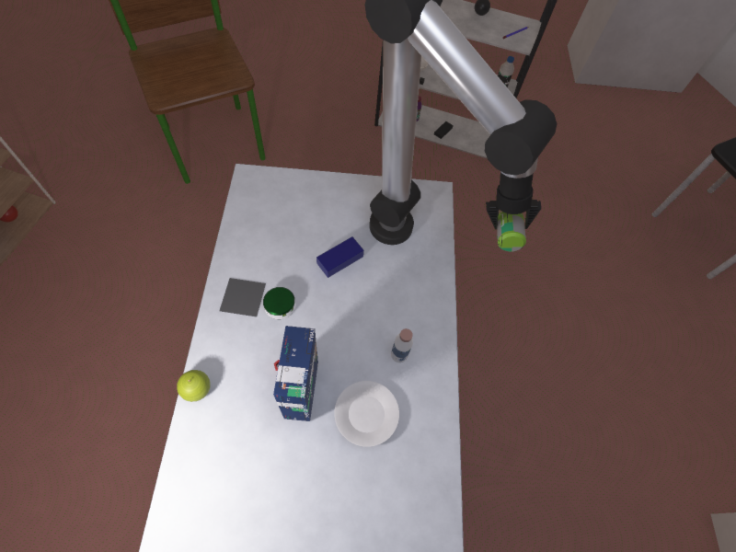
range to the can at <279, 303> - 1.28 m.
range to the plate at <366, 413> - 1.19 m.
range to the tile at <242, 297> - 1.32 m.
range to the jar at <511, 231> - 1.10 m.
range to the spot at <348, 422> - 1.17 m.
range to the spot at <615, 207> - 2.41 m.
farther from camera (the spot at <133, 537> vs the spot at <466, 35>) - The spot at <466, 35>.
